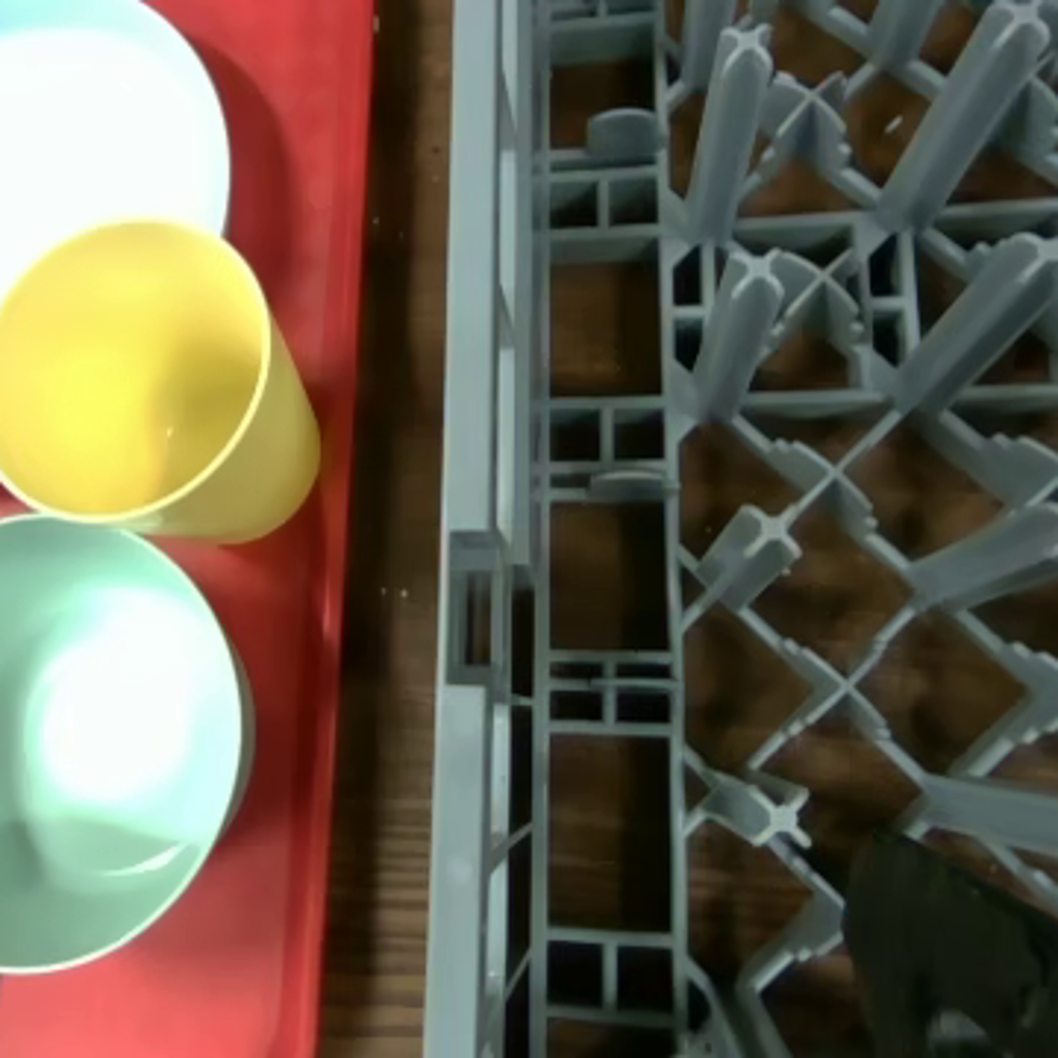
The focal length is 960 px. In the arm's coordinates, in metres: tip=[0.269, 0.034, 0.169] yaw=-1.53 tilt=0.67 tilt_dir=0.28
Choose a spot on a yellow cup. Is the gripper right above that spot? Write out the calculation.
Yellow cup: pixel (139, 392)
Spot straight below the gripper: (478, 813)
Error right in the image ≈ -0.103 m
Error up in the image ≈ 0.111 m
Image right, in the arm's axes = (cos(yaw), sin(yaw)) = (cos(-1.53), sin(-1.53)) = (0.041, -0.999)
Image up, in the arm's axes = (-sin(yaw), cos(yaw)) = (0.999, 0.041)
Move = error right × image right + error up × image up = -0.103 × (0.041, -0.999) + 0.111 × (0.999, 0.041) = (0.107, 0.107) m
New position = tip + move = (0.269, 0.034) + (0.107, 0.107) = (0.376, 0.141) m
Length of the move = √(0.107² + 0.107²) = 0.151 m
Lined up (within 0.02 m)? 0.151 ≥ 0.02, so no
